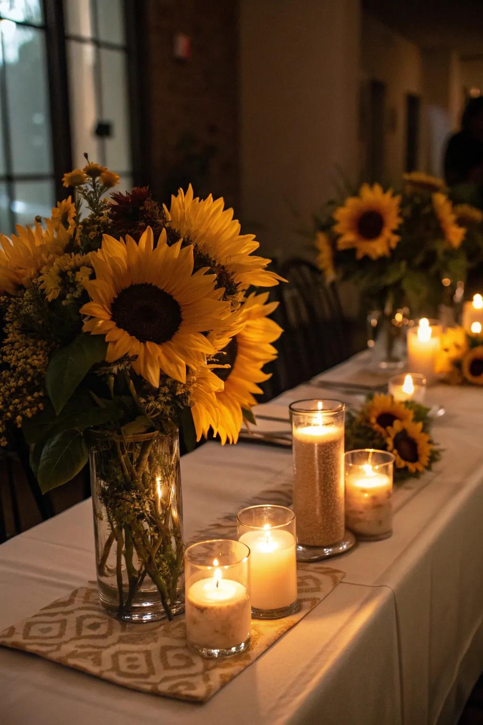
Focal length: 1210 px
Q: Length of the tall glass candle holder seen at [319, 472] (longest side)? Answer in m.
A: around 0.21 m
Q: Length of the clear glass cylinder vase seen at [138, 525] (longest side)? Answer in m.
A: around 0.22 m
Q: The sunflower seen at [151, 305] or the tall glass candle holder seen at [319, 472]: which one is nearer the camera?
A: the sunflower
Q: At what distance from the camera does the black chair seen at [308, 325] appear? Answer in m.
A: around 3.17 m
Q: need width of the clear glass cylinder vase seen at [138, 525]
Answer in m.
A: around 0.10 m
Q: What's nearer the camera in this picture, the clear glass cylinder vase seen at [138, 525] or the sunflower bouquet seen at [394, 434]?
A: the clear glass cylinder vase
